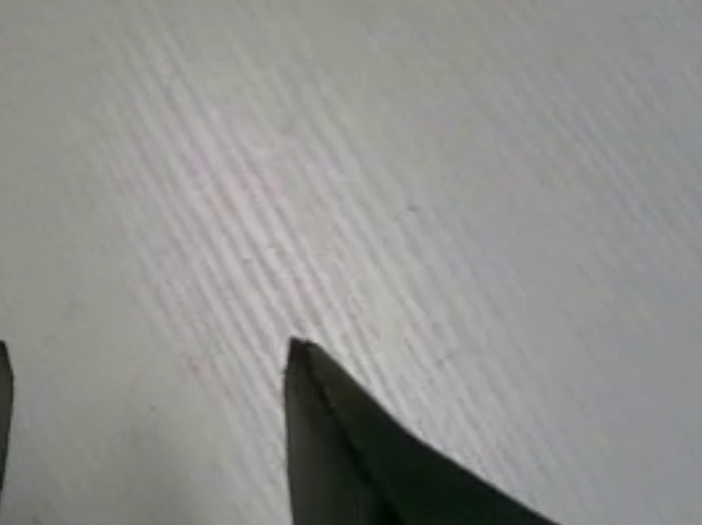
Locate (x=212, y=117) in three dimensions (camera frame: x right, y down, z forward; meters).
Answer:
(-0.036, -0.037, 0.264)

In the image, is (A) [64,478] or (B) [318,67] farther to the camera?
(B) [318,67]

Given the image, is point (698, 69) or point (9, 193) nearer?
point (9, 193)

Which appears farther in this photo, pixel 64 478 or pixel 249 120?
pixel 249 120

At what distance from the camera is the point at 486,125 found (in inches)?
10.80

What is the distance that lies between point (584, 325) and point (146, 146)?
11.8 cm

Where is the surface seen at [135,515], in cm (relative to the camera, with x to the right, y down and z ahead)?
(-5.1, 6.0, 24.2)

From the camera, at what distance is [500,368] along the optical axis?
263 mm

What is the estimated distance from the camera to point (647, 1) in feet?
0.945

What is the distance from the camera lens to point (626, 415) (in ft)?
0.871

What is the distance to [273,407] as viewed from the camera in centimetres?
25.2

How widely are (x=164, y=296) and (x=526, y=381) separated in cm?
9.1

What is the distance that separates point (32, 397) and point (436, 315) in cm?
10.1

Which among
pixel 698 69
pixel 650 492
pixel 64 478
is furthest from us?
pixel 698 69

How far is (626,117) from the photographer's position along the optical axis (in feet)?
0.921

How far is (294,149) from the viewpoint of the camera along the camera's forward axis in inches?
10.45

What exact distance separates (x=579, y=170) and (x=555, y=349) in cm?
4.7

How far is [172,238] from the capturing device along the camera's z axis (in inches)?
10.08

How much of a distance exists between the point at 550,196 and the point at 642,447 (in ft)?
0.215

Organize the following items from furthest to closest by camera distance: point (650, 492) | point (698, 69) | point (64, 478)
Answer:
point (698, 69)
point (650, 492)
point (64, 478)

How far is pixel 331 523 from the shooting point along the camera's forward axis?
10.9cm

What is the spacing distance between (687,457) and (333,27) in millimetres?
139

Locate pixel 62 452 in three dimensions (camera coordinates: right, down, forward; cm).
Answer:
(-6.9, 4.6, 24.2)
